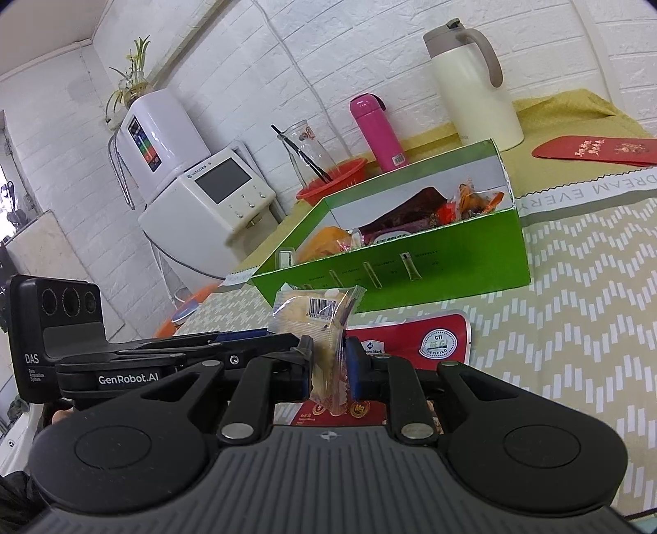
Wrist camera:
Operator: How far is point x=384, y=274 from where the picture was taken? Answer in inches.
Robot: 10.1 in
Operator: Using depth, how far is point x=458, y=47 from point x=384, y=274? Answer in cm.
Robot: 45.0 cm
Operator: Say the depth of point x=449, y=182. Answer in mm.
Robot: 381 mm
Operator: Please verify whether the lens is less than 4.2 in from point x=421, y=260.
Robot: no
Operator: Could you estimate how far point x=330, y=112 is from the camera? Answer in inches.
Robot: 27.4 in
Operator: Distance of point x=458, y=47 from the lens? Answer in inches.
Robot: 15.7 in
